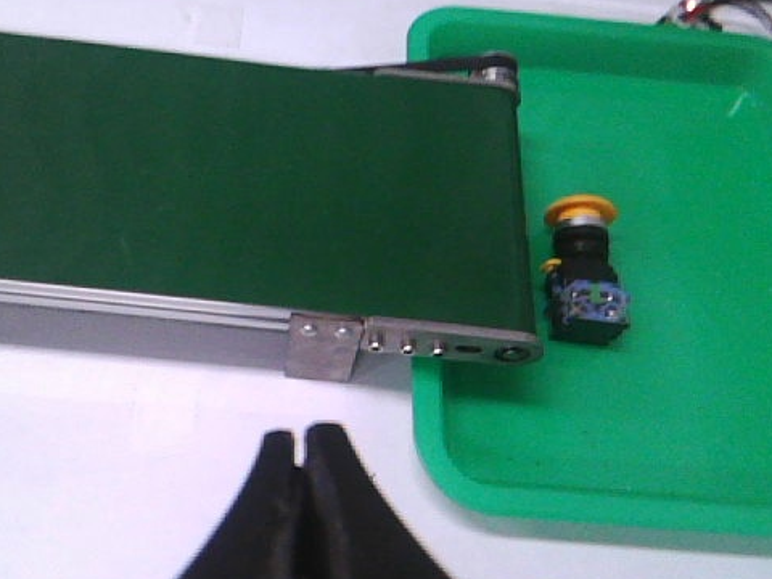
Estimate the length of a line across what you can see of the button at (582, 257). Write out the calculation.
True size ≈ 8.1 cm
Edge pixels: (576, 195), (592, 345)
Size in pixels = √((592 − 576)² + (345 − 195)²) = 151 px
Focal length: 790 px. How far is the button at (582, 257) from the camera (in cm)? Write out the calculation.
Depth = focal length × true size / size in pixels = 790 × 8.1 / 151 = 42.4 cm
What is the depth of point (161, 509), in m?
0.36
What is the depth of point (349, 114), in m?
0.41
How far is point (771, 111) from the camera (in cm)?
51.5
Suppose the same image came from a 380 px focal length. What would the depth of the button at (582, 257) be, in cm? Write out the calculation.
Depth = focal length × true size / size in pixels = 380 × 8.1 / 151 = 20.4 cm
